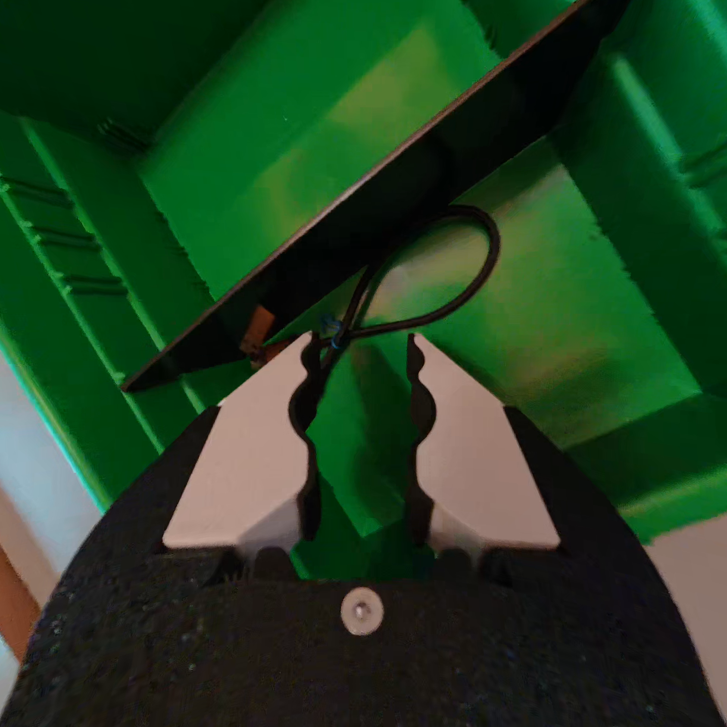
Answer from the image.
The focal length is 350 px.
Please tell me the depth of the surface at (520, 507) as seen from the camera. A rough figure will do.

3 inches.

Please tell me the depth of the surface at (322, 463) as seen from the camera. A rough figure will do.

8 inches.

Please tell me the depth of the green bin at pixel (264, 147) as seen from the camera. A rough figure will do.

7 inches.

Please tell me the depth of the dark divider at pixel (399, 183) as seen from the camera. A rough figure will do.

5 inches.

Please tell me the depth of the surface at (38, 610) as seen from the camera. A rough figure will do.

12 inches.

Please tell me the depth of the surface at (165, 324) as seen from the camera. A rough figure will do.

7 inches.

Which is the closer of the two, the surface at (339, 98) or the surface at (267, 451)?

The surface at (267, 451).

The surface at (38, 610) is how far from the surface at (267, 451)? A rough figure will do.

16 inches.

